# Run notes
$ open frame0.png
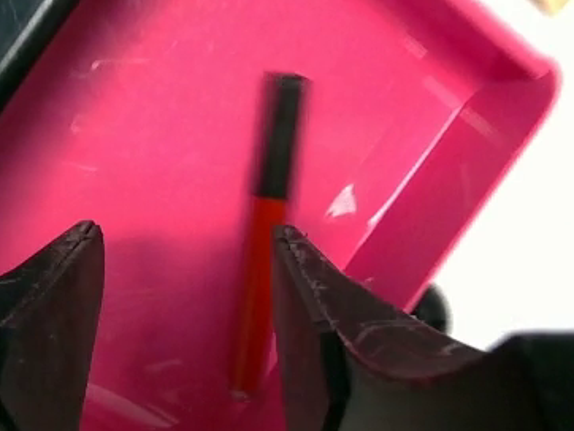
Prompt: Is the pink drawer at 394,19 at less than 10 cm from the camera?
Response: Nope

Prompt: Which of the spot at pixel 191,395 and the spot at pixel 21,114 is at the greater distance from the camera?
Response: spot at pixel 191,395

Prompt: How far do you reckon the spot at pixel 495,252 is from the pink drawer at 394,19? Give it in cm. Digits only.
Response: 17.6

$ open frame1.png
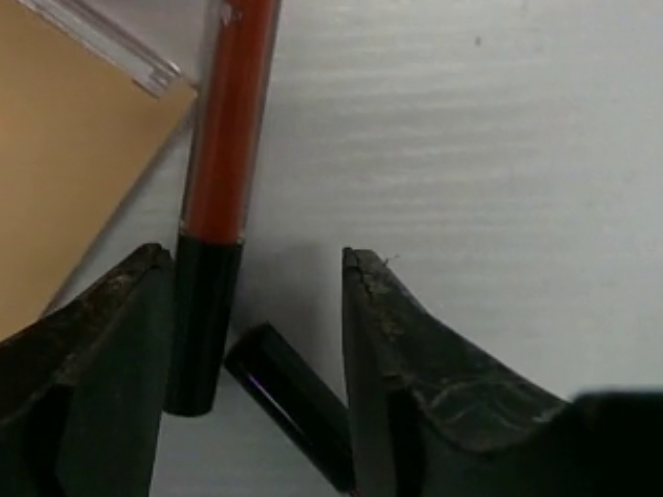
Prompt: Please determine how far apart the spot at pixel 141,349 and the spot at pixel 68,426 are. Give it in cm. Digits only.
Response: 3.8

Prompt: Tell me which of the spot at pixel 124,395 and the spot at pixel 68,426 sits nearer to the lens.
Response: spot at pixel 68,426

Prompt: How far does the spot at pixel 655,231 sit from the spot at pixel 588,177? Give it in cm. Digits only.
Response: 2.0

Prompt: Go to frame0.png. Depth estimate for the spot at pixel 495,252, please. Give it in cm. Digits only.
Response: 33.7

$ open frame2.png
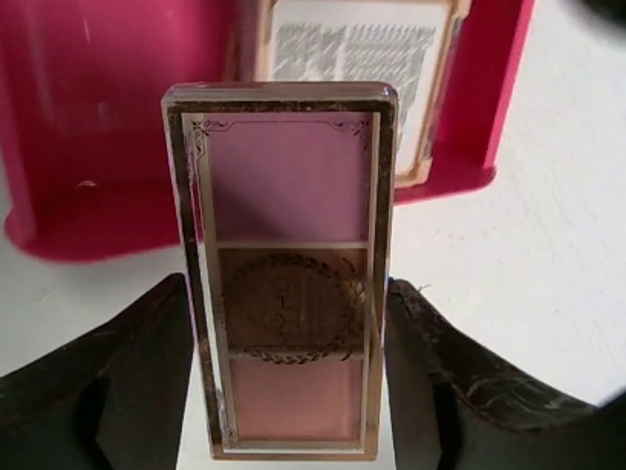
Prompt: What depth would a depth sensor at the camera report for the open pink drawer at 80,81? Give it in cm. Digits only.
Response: 18.8

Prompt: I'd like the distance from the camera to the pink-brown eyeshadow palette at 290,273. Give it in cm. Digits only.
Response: 13.9

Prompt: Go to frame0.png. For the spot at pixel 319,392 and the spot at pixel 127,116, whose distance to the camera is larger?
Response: spot at pixel 127,116

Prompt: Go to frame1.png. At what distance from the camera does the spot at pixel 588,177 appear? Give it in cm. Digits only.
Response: 17.7

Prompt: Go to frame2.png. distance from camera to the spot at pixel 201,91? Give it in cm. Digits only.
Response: 11.7

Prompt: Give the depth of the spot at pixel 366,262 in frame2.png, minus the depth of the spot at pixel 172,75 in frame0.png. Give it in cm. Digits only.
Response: -4.9

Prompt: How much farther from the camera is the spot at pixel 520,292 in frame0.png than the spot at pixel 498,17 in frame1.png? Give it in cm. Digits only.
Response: 17.5

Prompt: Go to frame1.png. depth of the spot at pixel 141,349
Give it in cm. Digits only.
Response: 11.9

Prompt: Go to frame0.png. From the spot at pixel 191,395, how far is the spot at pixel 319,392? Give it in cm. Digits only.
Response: 13.3

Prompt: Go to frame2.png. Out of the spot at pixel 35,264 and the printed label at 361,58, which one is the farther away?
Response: spot at pixel 35,264

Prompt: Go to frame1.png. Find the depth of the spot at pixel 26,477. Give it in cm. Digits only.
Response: 7.0

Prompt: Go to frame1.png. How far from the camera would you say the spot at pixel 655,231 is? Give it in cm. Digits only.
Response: 18.2

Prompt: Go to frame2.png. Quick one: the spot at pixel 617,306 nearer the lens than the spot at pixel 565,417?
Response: Nope

